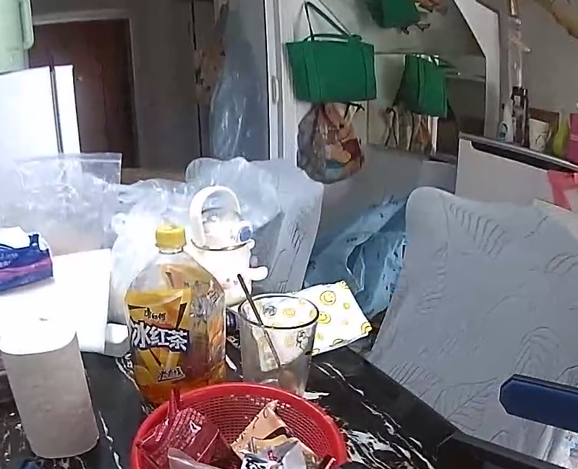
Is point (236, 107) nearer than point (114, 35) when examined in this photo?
Yes

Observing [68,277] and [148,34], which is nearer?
[68,277]

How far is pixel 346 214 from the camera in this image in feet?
7.690

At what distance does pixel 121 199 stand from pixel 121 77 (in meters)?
3.442

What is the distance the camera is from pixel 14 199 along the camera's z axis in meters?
0.636

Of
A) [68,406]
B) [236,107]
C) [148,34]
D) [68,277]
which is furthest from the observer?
[148,34]

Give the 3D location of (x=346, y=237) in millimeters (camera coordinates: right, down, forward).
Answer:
(240, 6, 1845)

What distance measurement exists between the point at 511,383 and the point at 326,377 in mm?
380

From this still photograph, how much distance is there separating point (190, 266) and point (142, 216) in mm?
208

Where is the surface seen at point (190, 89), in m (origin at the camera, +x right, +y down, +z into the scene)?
(-0.666, -1.102, 3.154)

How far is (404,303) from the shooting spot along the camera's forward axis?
0.797 m

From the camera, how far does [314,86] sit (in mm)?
2020

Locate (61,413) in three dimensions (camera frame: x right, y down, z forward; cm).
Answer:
(-20.8, 16.2, 34.7)

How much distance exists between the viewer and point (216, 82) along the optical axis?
7.767 ft

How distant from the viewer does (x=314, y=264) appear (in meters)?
1.914

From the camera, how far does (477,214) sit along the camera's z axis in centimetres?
75.6

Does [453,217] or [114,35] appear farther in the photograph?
[114,35]

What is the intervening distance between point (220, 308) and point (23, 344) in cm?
20.0

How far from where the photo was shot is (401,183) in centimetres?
225.8

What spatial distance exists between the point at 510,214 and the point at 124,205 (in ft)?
2.212

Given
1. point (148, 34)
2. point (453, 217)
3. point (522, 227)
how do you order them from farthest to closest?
point (148, 34), point (453, 217), point (522, 227)

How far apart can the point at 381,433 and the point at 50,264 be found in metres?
0.481

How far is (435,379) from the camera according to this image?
0.709 meters
